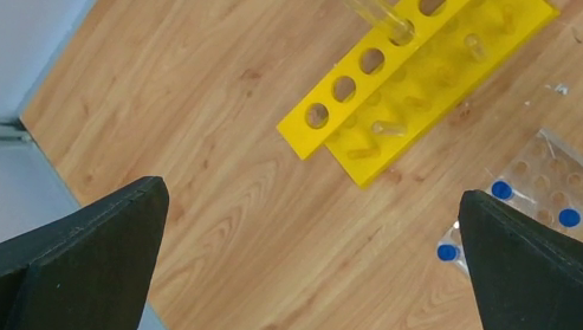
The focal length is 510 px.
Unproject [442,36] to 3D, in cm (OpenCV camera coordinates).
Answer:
(13.5, -11.5, 44.2)

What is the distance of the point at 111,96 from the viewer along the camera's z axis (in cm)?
64.1

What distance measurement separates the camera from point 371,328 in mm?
503

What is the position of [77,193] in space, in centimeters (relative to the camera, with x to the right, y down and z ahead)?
(-27.5, 3.5, 67.2)

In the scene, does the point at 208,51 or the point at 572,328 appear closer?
the point at 572,328

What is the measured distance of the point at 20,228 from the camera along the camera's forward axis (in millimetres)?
641

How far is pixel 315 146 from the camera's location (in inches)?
16.62

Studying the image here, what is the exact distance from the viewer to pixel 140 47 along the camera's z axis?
24.36 inches

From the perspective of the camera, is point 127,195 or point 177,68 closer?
point 127,195

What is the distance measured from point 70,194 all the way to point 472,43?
0.535 m

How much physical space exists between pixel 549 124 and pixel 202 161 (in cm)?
35.8

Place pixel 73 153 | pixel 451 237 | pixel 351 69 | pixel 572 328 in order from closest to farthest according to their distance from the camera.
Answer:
1. pixel 572 328
2. pixel 351 69
3. pixel 451 237
4. pixel 73 153

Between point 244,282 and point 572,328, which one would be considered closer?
point 572,328

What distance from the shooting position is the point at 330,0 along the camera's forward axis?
0.507m

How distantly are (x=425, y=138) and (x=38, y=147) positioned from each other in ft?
1.838

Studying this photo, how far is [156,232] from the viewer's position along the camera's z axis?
147 mm

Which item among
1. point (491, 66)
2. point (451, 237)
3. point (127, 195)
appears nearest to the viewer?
point (127, 195)

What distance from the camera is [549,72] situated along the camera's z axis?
0.421 metres

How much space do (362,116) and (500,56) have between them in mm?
134

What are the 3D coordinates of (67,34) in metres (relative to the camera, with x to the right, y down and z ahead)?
(-0.294, -0.172, 0.672)

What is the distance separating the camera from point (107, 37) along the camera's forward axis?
642 millimetres

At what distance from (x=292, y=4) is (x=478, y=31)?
0.640 feet

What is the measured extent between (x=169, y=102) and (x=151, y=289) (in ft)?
0.728
